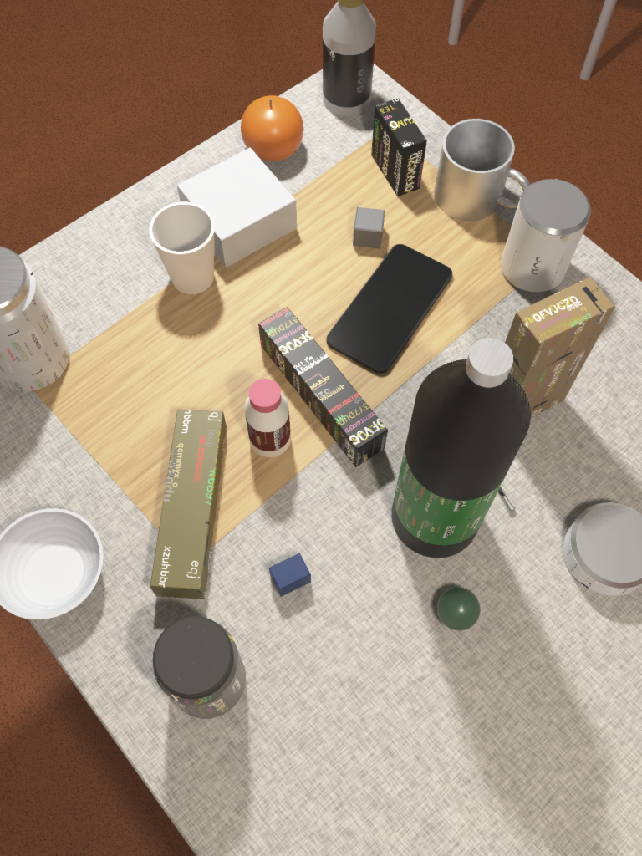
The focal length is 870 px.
farther from lens, the can at <606, 548> or the cup at <184, 236>: the cup
the box at <556, 341> distance from viewpoint: 760 millimeters
farther one between the spot at <58, 561> and the jar at <199, 667>: the spot at <58, 561>
nearer item, the spot at <262, 507> vs the spot at <561, 135>: the spot at <262, 507>
the spot at <219, 456> z distance from camera: 867 millimeters
distance from camera to the spot at <592, 760>: 767 millimeters
farthest of the spot at <486, 754> and the spot at <162, 826>: the spot at <162, 826>
